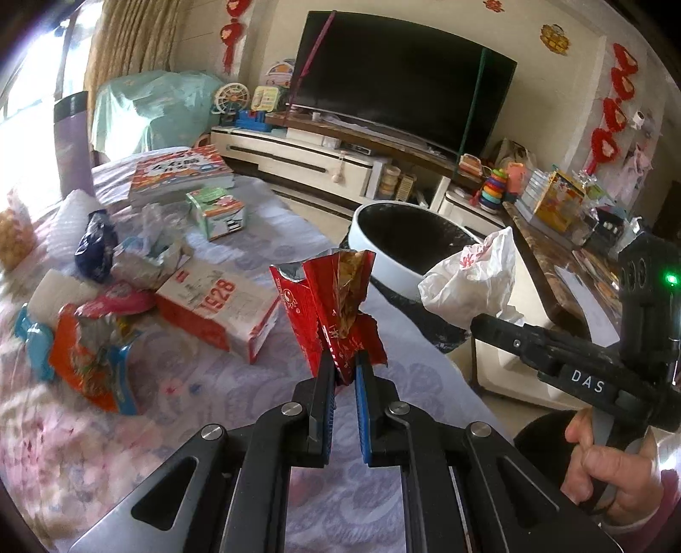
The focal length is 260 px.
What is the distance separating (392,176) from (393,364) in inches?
49.39

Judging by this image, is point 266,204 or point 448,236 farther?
point 448,236

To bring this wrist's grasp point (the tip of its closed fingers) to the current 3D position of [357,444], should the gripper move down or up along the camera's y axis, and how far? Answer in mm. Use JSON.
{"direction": "down", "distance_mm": 60}

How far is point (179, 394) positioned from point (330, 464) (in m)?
0.105

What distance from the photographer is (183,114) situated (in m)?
1.100

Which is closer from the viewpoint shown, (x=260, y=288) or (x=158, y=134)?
(x=260, y=288)

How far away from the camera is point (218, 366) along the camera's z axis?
0.160 metres

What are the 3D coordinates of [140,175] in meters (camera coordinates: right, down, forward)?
(-0.307, -0.176, 0.277)

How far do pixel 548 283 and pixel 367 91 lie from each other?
50.56 inches

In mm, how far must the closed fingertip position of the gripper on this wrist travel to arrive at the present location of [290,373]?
58

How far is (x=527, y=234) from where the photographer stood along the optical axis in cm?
67.9

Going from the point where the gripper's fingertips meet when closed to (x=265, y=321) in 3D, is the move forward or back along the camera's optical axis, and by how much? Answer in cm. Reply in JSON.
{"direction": "forward", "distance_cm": 3.9}

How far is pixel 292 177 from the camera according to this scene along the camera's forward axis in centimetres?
138.0

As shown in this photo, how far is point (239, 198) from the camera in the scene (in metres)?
0.318

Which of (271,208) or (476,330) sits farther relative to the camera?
(271,208)

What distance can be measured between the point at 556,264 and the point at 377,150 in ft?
3.215

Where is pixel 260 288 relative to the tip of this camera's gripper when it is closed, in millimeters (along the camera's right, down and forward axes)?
(-60, -37, 51)

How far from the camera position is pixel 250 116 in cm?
129.1

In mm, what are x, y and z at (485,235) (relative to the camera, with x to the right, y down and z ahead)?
(721, -292, 1183)

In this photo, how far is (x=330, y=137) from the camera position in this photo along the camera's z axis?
1226 mm

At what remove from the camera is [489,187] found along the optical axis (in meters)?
1.085

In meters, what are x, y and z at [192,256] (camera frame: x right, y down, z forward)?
(-0.119, -0.028, 0.180)

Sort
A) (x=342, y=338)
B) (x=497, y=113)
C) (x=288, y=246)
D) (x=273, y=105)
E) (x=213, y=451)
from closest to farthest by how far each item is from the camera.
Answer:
(x=213, y=451) → (x=342, y=338) → (x=288, y=246) → (x=497, y=113) → (x=273, y=105)

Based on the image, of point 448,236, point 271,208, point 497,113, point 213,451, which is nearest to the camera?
point 213,451

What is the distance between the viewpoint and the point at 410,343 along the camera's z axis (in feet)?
0.691

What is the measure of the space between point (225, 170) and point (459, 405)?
1.326 ft

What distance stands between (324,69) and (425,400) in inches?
63.77
